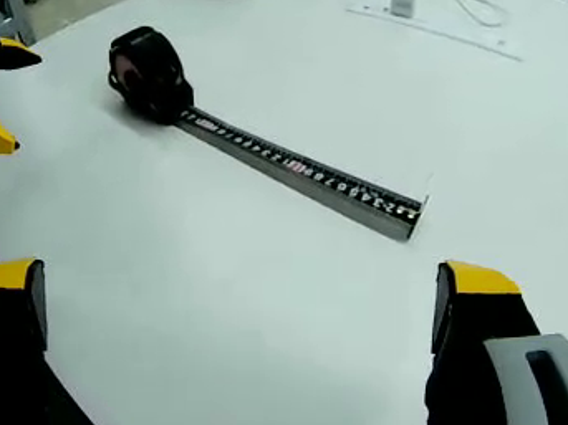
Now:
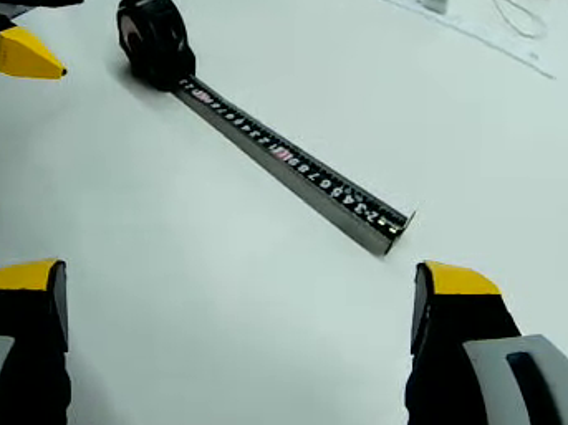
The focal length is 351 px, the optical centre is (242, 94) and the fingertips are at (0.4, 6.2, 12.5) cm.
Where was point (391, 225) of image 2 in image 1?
[408, 212]
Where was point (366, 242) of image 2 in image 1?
[388, 231]
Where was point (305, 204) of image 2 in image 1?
[325, 207]
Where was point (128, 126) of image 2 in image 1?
[133, 162]
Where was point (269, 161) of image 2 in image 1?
[284, 175]
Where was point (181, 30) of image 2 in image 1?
[177, 64]
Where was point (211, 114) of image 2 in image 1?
[218, 140]
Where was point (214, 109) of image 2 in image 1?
[221, 135]
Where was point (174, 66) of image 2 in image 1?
[174, 100]
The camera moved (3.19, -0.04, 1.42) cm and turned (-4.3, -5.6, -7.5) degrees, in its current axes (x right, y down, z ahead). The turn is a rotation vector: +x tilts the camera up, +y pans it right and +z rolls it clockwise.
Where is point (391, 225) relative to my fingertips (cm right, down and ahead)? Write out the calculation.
Match in image 1: (408, 212)
Lens distortion: too large to triangulate
Estimated depth ~ 19.2 cm
Right of the camera ~ 9.2 cm
Down from the camera ~ 8.1 cm
Offset = (right, down, depth) - fingertips = (9.2, 8.1, 19.2) - (0.4, 6.2, 12.5) = (8.8, 1.9, 6.7) cm
Would closing now pinch that exact spot? no
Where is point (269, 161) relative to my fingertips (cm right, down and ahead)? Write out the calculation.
Match in image 1: (284, 175)
Lens distortion: small
With the camera's turn undone = (284, 175) rotated by (4.3, 5.6, 7.5) degrees = (309, 156)
Shift in x = 309 - 269 = 40 px
Pixels from centre = 309 - 242 = 67 px
Depth = (focal length * move right - pixels from centre * move ahead) / shift = (351 * 3.19 - 67 * 1.42) / 40 = (1119.69 - 95.14) / 40 = 1024.55 / 40 = 25.6 cm
Right of the camera = (x - centre x) * depth / focal length = (269 - 242) * 25.6 / 351 = 2.0 cm
Down from the camera = (y - centre y) * depth / focal length = (161 - 94) * 25.6 / 351 = 4.9 cm
Offset = (right, down, depth) - fingertips = (2.0, 4.9, 25.6) - (0.4, 6.2, 12.5) = (1.6, -1.3, 13.1) cm
Would closing now pinch that exact spot? no
